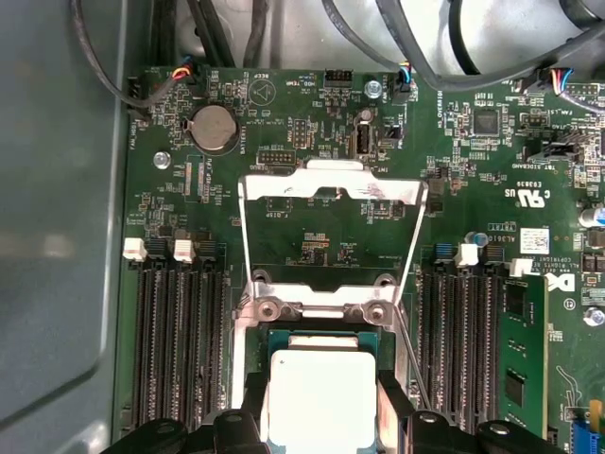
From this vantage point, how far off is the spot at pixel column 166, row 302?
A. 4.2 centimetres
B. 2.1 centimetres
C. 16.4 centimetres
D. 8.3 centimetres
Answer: C
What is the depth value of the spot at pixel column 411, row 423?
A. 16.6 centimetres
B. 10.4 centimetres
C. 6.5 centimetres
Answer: B
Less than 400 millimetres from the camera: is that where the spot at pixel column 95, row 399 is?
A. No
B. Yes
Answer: B
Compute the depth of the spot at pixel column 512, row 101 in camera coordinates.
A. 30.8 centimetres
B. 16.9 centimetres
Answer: B
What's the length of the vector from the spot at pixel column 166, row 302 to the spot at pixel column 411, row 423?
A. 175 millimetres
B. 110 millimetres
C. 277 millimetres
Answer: B
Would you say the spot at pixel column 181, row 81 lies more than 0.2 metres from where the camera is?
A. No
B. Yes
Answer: A
